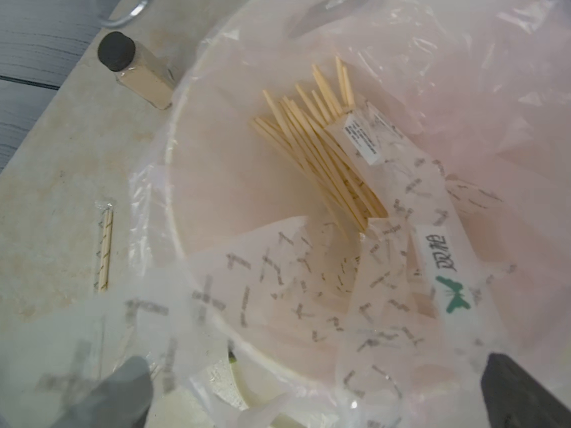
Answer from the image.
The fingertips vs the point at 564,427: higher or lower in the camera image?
higher

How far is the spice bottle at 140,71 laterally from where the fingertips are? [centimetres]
21.7 to the left

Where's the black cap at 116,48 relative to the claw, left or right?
left

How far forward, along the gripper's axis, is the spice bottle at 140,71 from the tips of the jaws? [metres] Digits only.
0.344

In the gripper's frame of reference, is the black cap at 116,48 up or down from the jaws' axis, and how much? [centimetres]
3.1 up

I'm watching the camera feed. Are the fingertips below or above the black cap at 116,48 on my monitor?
below

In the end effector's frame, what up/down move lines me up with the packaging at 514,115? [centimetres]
3.9 up

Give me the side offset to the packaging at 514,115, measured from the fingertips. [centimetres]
9.1 to the right

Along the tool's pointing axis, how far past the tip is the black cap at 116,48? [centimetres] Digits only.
34.8

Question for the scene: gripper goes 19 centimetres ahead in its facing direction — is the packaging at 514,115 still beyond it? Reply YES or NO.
NO

